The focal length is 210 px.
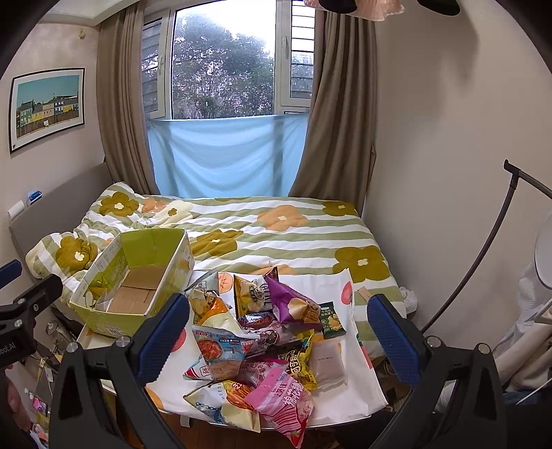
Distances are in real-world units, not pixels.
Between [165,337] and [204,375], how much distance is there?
0.880ft

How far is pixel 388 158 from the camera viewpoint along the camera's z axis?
1.09 metres

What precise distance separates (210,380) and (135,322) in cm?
17.6

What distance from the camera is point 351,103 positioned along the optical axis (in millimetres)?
1167

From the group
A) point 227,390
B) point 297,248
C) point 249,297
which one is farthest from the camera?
point 297,248

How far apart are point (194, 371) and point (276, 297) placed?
0.22 m

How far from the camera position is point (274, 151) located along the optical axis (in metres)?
1.56

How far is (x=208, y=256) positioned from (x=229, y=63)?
142.4cm

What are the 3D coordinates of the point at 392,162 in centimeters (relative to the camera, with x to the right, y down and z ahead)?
(67.8, -42.6, 105.7)

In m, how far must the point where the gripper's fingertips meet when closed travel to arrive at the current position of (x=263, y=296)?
0.33

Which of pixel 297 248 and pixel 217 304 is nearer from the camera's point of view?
pixel 217 304

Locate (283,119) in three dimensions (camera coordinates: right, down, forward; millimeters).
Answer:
(57, -874, 1426)

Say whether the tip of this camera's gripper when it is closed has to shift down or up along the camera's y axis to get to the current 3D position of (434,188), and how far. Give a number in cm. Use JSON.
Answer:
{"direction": "up", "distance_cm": 23.8}

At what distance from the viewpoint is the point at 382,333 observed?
92 mm

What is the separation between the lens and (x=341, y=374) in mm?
320

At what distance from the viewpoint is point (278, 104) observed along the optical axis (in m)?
1.37

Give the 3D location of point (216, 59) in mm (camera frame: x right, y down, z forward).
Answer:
(-455, -1352, 1157)

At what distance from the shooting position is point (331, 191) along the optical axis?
153.7 cm

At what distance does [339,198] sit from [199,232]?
105.3cm

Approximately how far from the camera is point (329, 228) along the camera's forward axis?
1139mm

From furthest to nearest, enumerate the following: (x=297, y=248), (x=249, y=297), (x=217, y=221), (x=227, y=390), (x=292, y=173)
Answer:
(x=292, y=173), (x=217, y=221), (x=297, y=248), (x=249, y=297), (x=227, y=390)

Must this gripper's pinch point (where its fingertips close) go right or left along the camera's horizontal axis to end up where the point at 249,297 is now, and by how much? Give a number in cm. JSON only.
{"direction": "left", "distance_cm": 6.0}

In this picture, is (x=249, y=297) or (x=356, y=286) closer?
(x=249, y=297)

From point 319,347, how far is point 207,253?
0.72 meters

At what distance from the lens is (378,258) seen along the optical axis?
2.927ft

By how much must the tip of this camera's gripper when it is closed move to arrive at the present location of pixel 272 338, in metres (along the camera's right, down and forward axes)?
(-0.009, 0.151, 0.228)
